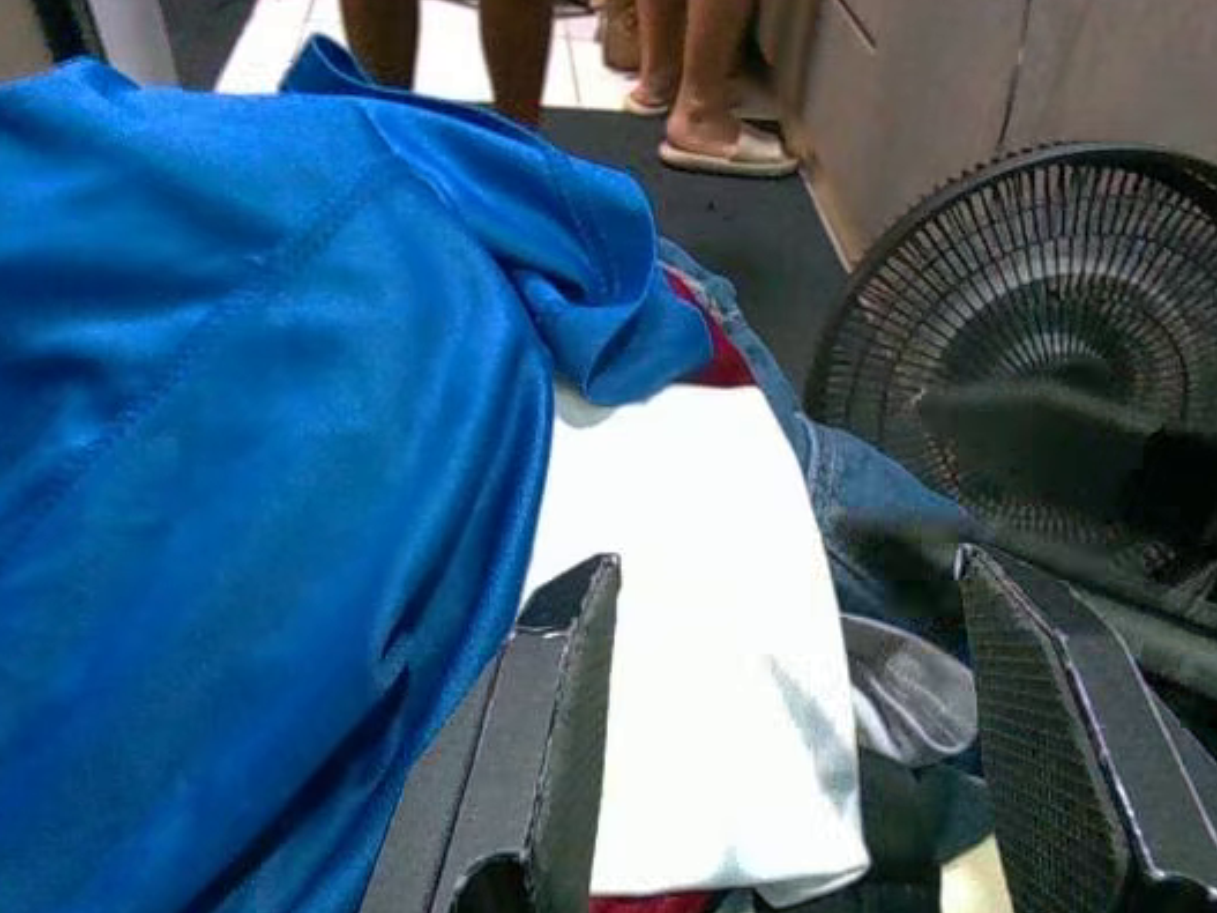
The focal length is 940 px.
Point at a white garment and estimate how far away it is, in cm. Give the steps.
Position in the image: (696, 629)
Edge pixels: (635, 405), (745, 885)
Size in the image = √((745 - 635)² + (885 - 405)²) = 492 px
Physical size ≈ 11.0 cm
Distance from the camera = focal length × physical size / size in the image = 940 × 11.0 / 492 = 21.0 cm
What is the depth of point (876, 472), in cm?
32.9
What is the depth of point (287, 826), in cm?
15.2
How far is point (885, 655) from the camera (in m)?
0.287
